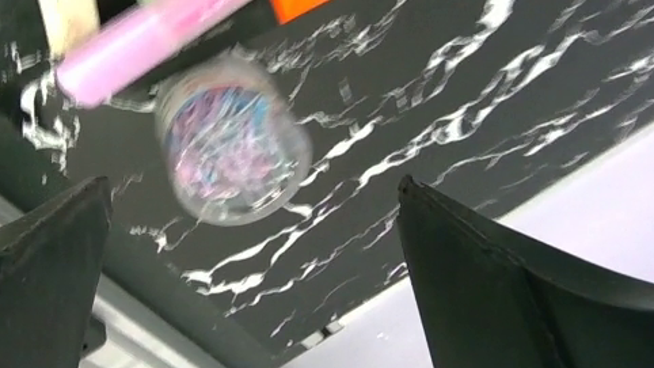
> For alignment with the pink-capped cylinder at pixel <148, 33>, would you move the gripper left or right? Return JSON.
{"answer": "left"}
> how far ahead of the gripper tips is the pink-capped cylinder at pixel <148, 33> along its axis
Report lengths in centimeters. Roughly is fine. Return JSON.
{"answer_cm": 7}
